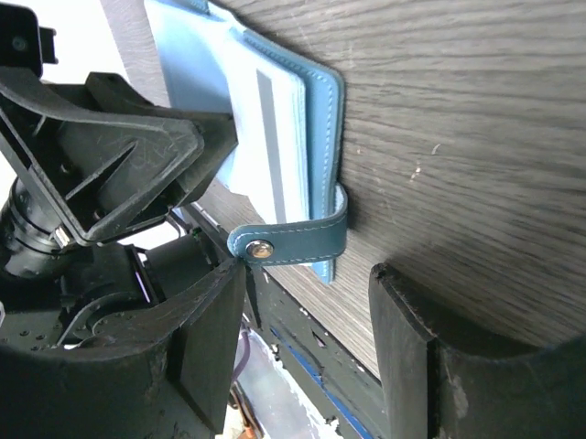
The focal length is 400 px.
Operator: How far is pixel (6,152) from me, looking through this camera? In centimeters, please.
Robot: 21.8cm
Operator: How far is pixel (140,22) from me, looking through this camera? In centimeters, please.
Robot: 33.6cm
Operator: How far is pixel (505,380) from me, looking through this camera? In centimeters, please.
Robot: 4.6cm
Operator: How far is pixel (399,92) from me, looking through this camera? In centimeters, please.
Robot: 10.5cm
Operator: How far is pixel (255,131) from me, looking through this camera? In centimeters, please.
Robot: 17.6cm
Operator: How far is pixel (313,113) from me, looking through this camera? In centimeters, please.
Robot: 13.7cm
